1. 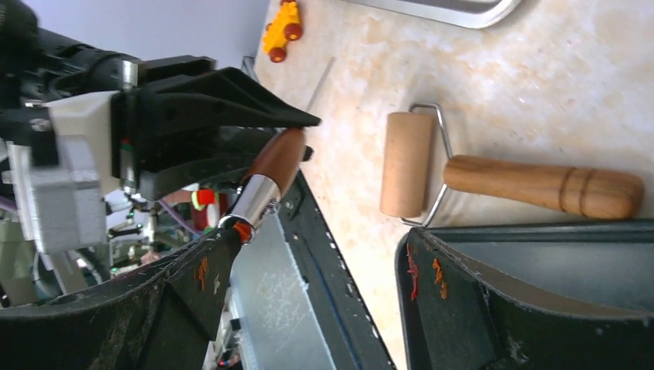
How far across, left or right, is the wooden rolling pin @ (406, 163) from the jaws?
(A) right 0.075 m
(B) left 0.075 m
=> (A)
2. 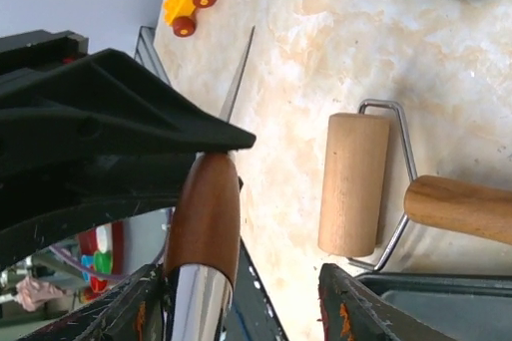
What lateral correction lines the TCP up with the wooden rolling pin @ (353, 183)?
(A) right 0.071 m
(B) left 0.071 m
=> (A)
